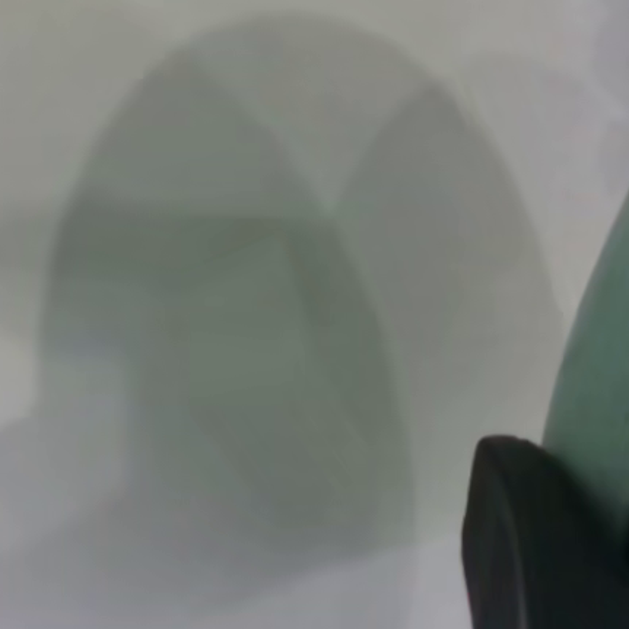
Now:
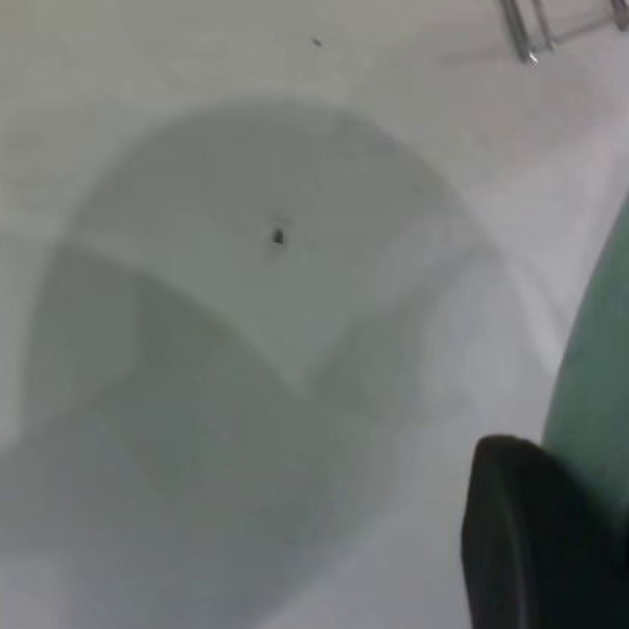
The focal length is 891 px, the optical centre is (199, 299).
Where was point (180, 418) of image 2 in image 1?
hidden
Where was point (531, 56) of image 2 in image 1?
out of view
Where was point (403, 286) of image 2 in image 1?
out of view
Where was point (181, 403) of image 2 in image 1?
hidden
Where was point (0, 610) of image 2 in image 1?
out of view
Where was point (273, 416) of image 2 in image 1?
hidden
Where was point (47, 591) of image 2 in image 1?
out of view
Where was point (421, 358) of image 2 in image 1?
out of view
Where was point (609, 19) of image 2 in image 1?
out of view
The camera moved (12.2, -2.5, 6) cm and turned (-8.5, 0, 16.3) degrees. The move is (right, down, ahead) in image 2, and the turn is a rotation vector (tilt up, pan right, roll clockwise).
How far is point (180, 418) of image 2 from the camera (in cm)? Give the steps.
In image 1: hidden, so can't triangulate
Depth by eye ≈ 22.7 cm
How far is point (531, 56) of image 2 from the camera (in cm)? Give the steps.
In image 1: out of view, so can't triangulate
Depth by eye ≈ 34.9 cm
